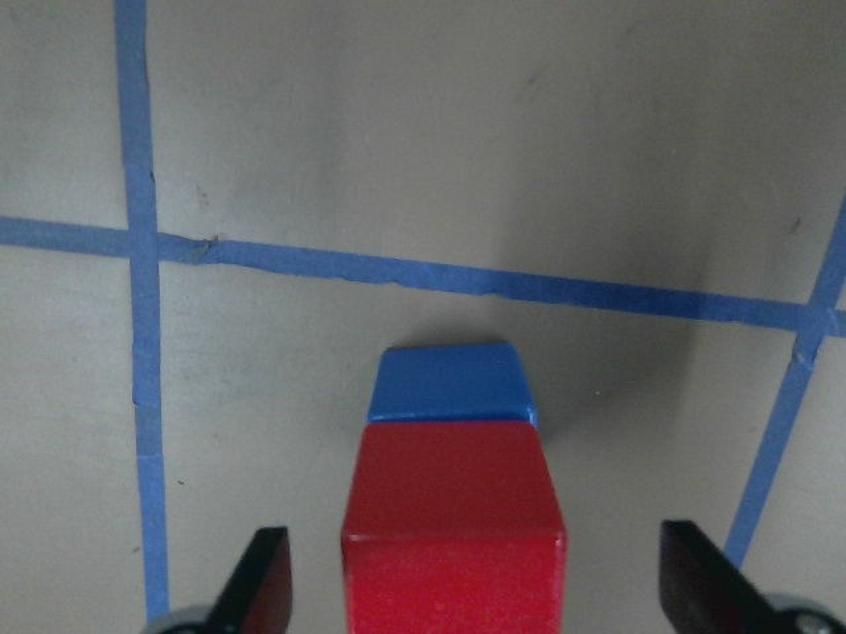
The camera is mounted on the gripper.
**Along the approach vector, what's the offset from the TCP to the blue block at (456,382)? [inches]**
The forward offset of the blue block at (456,382) from the gripper's fingertips along the gripper's pointing direction is 1.5 in.

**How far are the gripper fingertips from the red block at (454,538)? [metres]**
Distance from the claw tips to the red block at (454,538) is estimated at 0.028 m.

